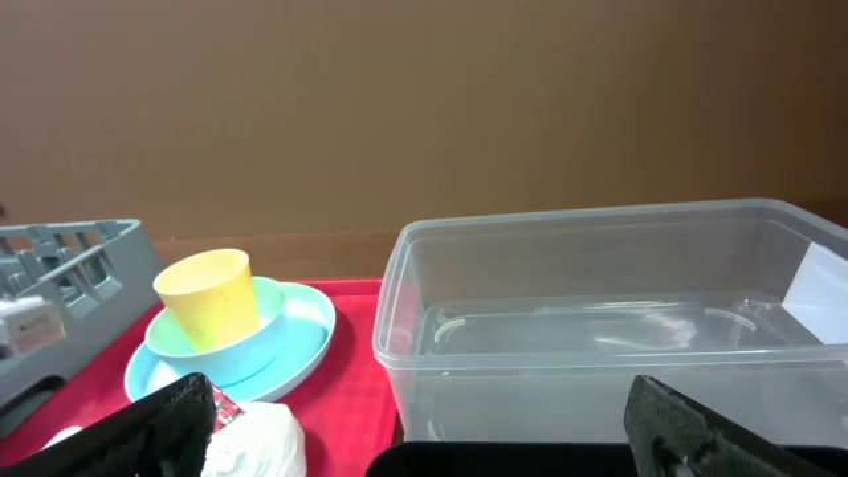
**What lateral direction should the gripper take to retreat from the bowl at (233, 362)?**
right

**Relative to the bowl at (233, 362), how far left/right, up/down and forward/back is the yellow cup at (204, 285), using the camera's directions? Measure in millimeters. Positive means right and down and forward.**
(-30, -59, +14)

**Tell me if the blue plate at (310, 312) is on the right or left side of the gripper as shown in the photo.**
left

